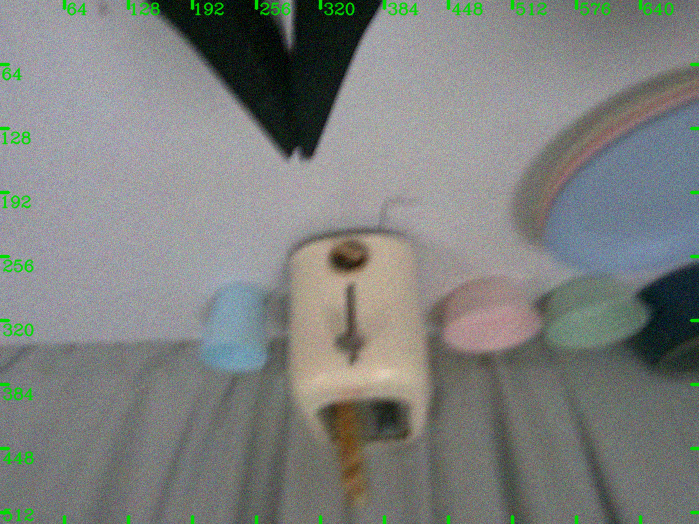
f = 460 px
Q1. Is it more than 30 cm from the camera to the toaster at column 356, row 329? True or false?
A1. true

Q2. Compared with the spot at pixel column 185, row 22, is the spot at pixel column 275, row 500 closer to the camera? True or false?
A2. false

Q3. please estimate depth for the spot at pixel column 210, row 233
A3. It's about 47 cm away.

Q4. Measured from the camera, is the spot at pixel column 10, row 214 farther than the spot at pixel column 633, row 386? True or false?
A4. false

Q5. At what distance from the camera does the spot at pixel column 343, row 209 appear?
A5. Maybe 44 cm.

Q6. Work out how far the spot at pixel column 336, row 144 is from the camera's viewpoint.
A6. The depth is 38 cm.

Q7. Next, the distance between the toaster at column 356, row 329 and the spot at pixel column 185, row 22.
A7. That's roughly 35 cm.

